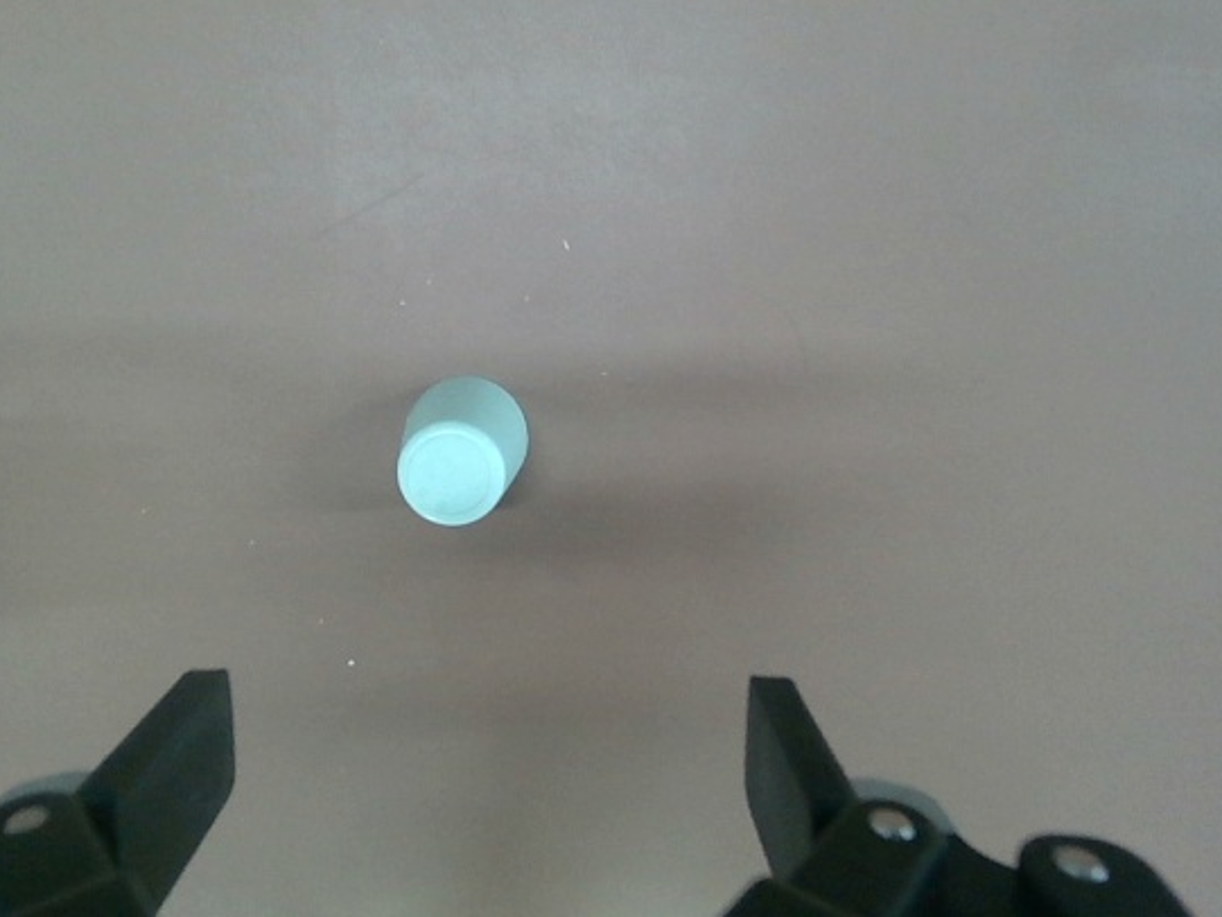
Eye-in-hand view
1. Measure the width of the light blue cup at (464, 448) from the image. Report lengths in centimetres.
About 6.3 centimetres across.
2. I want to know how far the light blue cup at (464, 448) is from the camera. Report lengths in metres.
The depth is 0.449 metres.
